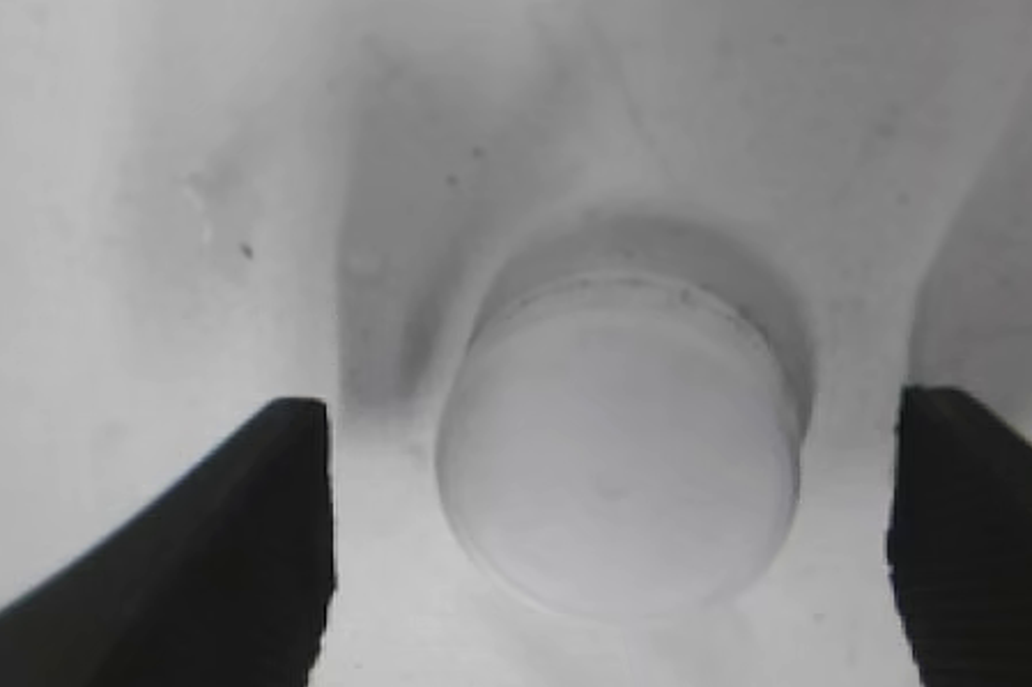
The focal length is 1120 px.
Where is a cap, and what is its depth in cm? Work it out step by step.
Position in the image: (617, 456)
Opposite edges: (440, 445), (798, 445)
Size in pixels = 798 − 440 = 358 px
Actual size ≈ 3.8 cm
Depth = focal length × actual size / size in pixels = 1120 × 3.8 / 358 = 11.9 cm
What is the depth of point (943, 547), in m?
0.10
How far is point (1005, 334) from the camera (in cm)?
11.5
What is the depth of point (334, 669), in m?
0.14
